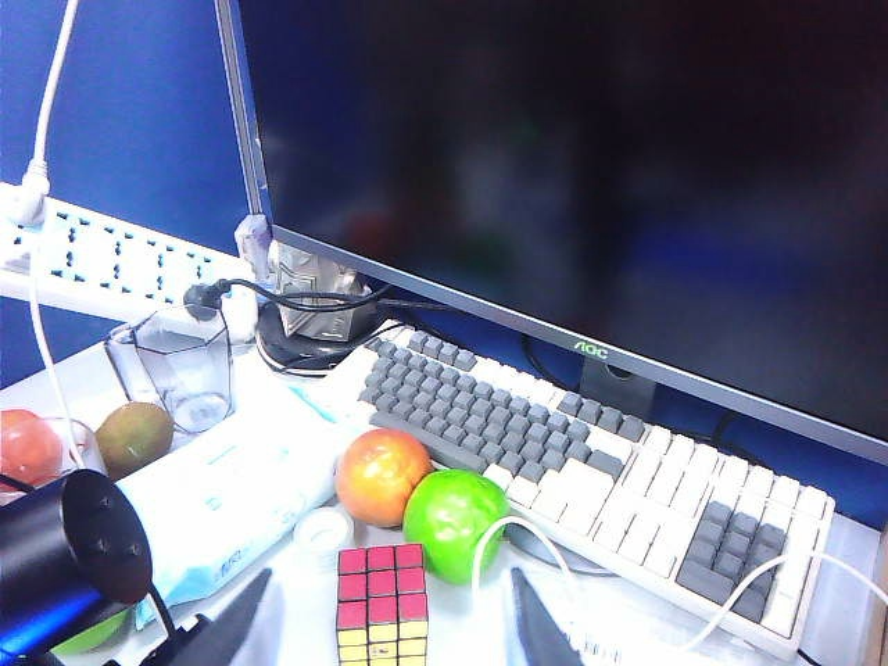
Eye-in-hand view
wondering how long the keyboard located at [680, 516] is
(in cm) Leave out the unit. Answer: 40.1
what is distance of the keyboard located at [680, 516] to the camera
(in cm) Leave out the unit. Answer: 48.1
